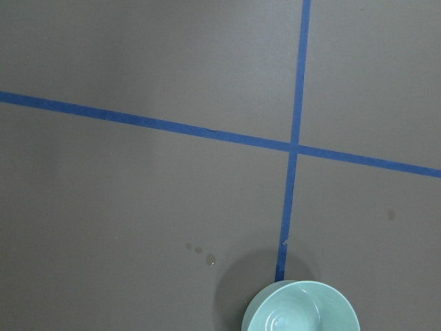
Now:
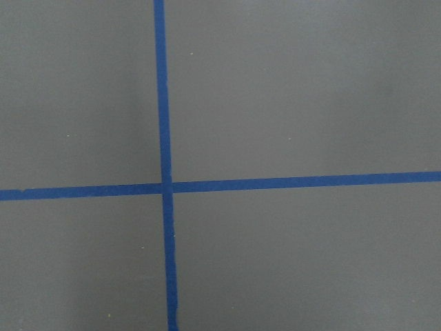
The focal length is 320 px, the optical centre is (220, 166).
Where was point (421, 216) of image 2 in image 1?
[125, 155]
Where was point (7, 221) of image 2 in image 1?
out of view
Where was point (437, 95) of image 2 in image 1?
[167, 50]
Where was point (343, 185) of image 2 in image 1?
[52, 111]
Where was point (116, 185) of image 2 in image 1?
out of view
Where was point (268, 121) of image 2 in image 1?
out of view
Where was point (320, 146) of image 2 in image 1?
[38, 69]
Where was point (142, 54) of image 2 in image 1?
out of view
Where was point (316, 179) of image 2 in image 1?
[25, 99]
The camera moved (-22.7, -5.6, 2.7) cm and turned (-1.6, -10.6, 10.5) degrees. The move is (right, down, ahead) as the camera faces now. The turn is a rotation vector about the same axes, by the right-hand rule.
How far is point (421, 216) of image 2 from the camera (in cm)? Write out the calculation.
Same point in image 1: (125, 155)
Lens distortion: small
With the camera's turn undone = (125, 155) rotated by (1.6, 10.6, -10.5) degrees = (185, 158)
Shift in x = 185 − 421 = -236 px
Pixels from centre = 185 − 220 = -35 px
Depth = (focal length × move right − pixels from centre × move ahead) / shift = (320 × (-22.7) − (-35) × 2.7) / (-236) = (-7264 − (-94.5)) / (-236) = -7169.5 / (-236) = 30.4 cm
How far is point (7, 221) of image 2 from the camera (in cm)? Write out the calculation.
Same point in image 1: out of view, so can't triangulate
Estimated depth ≈ 29.7 cm
